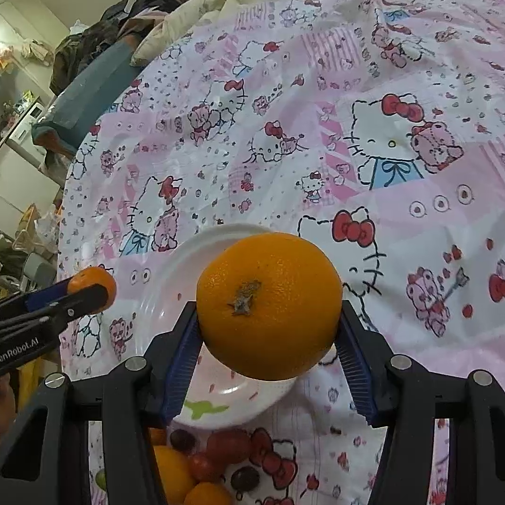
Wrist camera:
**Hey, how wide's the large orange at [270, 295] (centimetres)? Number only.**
5.3

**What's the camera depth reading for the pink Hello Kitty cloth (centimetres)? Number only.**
22.6

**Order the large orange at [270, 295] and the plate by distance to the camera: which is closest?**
large orange

